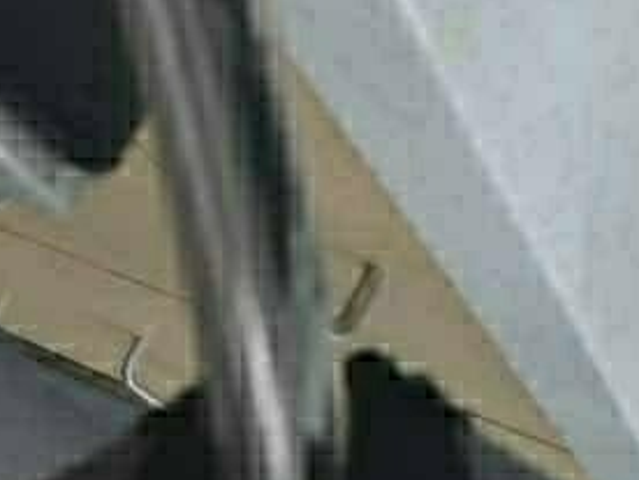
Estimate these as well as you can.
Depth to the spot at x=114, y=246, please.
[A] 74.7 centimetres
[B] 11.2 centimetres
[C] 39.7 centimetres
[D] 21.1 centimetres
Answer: A
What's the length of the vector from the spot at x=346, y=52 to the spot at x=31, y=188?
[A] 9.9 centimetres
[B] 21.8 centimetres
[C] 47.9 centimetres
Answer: A
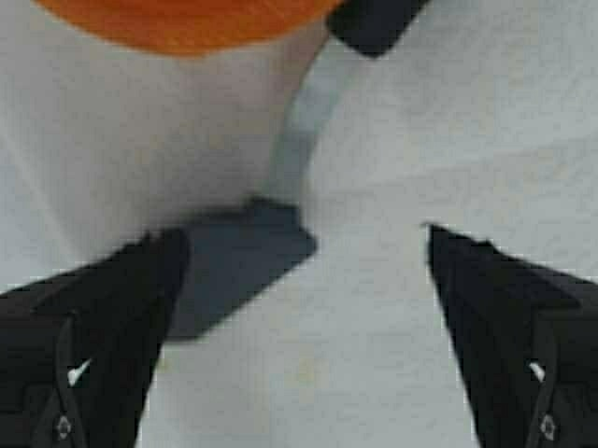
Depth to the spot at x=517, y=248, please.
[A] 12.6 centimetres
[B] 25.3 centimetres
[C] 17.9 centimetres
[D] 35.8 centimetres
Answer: B
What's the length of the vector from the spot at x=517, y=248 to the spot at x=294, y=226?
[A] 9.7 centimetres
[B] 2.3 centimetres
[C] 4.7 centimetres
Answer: A
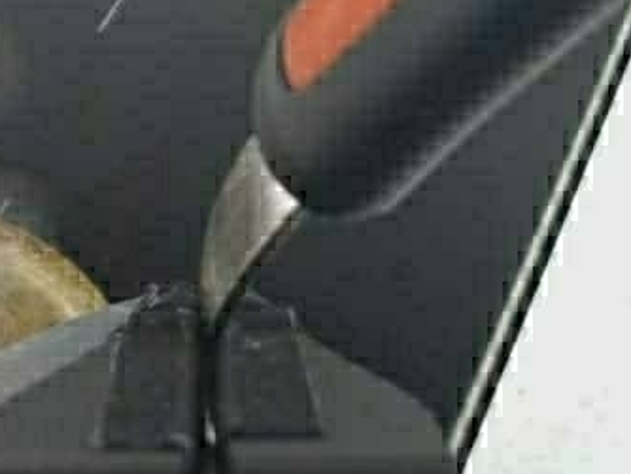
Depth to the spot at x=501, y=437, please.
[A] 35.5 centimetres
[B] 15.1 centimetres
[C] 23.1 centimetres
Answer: A
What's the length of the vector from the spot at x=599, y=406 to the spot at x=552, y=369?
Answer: 1.8 centimetres.
